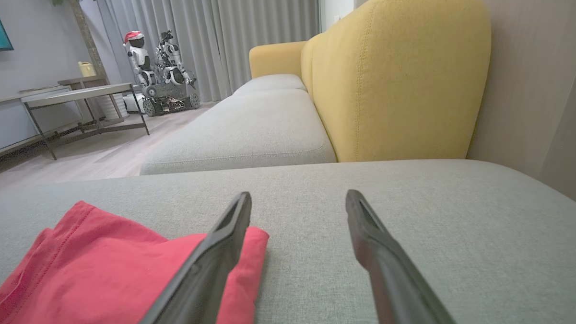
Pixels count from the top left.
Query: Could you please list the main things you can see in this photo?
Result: I can see a sofa, a red cloth, a table, curtains, robots in the background and two gripper fingers.
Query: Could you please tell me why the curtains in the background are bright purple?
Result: They're actually grey, not purple.
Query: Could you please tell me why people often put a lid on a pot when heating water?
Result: A lid keeps heat from escaping, so the water boils sooner and less energy is used.
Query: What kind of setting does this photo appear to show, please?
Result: It appears to be an indoor, living-room-like space with a pale floor.
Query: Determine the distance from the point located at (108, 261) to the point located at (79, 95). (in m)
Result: 2.23 metres
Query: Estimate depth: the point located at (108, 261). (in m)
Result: 0.19 metres
